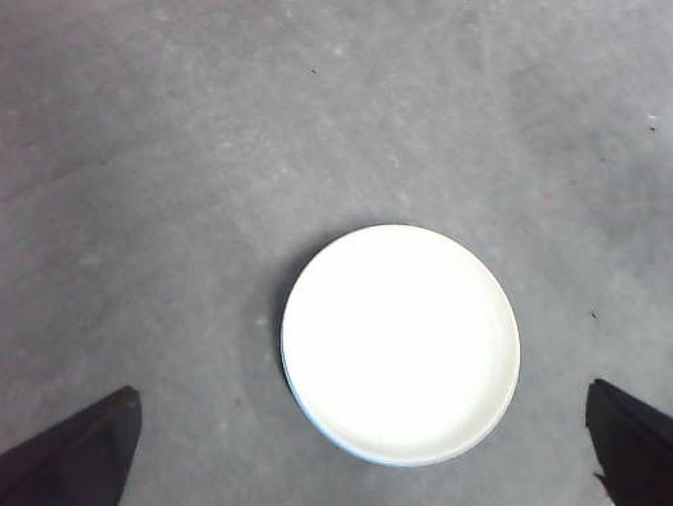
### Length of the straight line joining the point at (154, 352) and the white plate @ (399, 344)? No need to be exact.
8 in

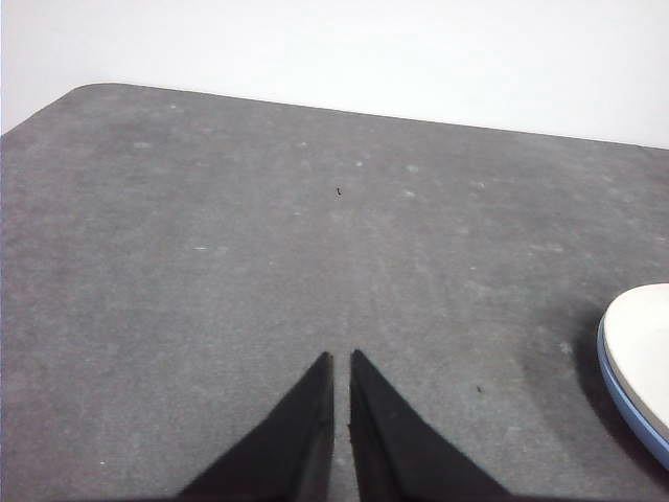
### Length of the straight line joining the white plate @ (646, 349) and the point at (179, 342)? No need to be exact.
11 in

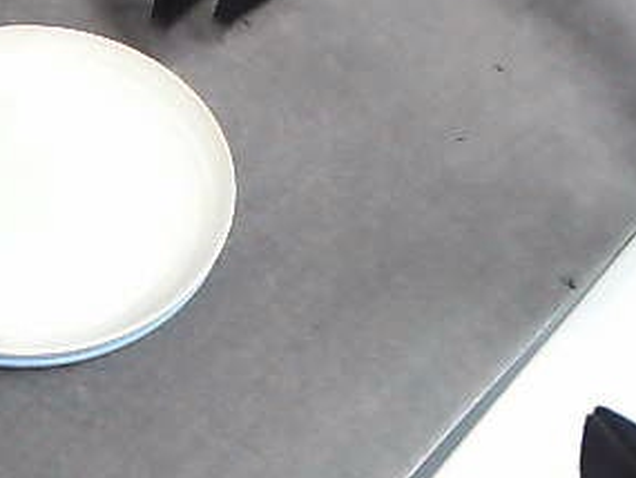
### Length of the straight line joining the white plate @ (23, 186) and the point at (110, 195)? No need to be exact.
2 in

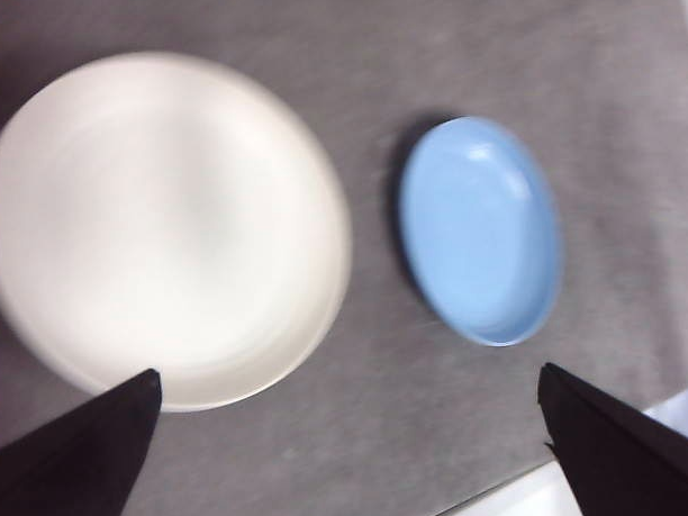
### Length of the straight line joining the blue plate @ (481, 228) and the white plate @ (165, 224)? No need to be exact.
11 in

